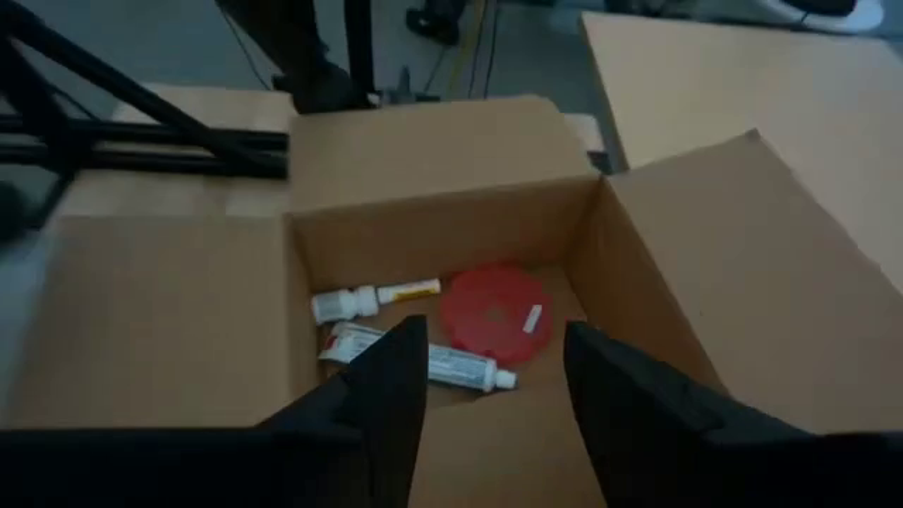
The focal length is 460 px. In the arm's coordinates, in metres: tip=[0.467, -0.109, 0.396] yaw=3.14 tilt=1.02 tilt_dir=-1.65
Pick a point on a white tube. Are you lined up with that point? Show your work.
White tube: at (462, 369)
Going straight down, the gripper lands at: (429, 506)
Offset right in the picture ≈ 0.036 m
Offset up in the picture ≈ 0.143 m
Picture right, in the arm's axes = (cos(yaw), sin(yaw)) = (cos(3.14), sin(3.14)) = (-1.000, 0.002)
Picture up, in the arm's axes = (-sin(yaw), cos(yaw)) = (-0.002, -1.000)
Move = offset right × picture right + offset up × picture up = 0.036 × (-1.000, 0.002) + 0.143 × (-0.002, -1.000) = (-0.036, -0.143) m
Goal = tip + move = (0.467, -0.109) + (-0.036, -0.143) = (0.431, -0.252) m
Distance to move = √((-0.036)² + (-0.143)²) = 0.147 m
Lined up (within 0.02 m)? 0.147 ≥ 0.02, so no
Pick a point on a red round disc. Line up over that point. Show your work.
Red round disc: at (497, 302)
Going straight down, the gripper lands at: (429, 506)
Offset right in the picture ≈ 0.078 m
Offset up in the picture ≈ 0.227 m
Picture right, in the arm's axes = (cos(yaw), sin(yaw)) = (cos(3.14), sin(3.14)) = (-1.000, 0.002)
Picture up, in the arm's axes = (-sin(yaw), cos(yaw)) = (-0.002, -1.000)
Move = offset right × picture right + offset up × picture up = 0.078 × (-1.000, 0.002) + 0.227 × (-0.002, -1.000) = (-0.078, -0.227) m
Goal = tip + move = (0.467, -0.109) + (-0.078, -0.227) = (0.389, -0.336) m
Distance to move = √((-0.078)² + (-0.227)²) = 0.240 m
Lined up to begin with (within 0.02 m)? 0.240 ≥ 0.02, so no
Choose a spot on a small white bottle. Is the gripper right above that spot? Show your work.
Small white bottle: at (336, 305)
Going straight down, the gripper lands at: (429, 506)
Offset right in the picture ≈ -0.100 m
Offset up in the picture ≈ 0.213 m
Picture right, in the arm's axes = (cos(yaw), sin(yaw)) = (cos(3.14), sin(3.14)) = (-1.000, 0.002)
Picture up, in the arm's axes = (-sin(yaw), cos(yaw)) = (-0.002, -1.000)
Move = offset right × picture right + offset up × picture up = -0.100 × (-1.000, 0.002) + 0.213 × (-0.002, -1.000) = (0.100, -0.213) m
Goal = tip + move = (0.467, -0.109) + (0.100, -0.213) = (0.567, -0.322) m
Distance to move = √(0.100² + (-0.213)²) = 0.235 m
Lined up (within 0.02 m)? 0.235 ≥ 0.02, so no
